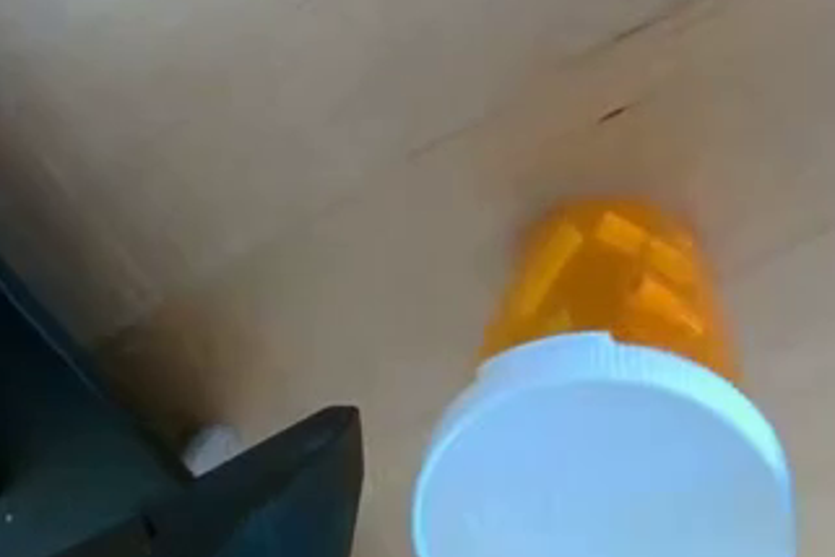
How far must the arm move sideways so the gripper is aligned with the white cap at [604, 529], in centimetres?
=> With respect to the gripper tips, the lateral displacement of the white cap at [604, 529] is 0.2 cm to the left.
